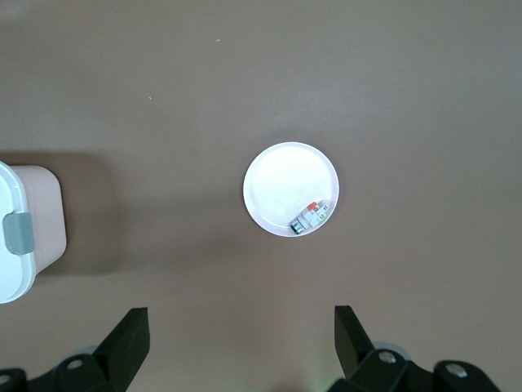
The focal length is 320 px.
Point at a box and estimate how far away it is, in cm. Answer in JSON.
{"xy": [20, 237], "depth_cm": 48.6}
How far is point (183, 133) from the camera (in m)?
0.609
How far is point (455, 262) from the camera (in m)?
0.648
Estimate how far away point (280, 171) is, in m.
0.617
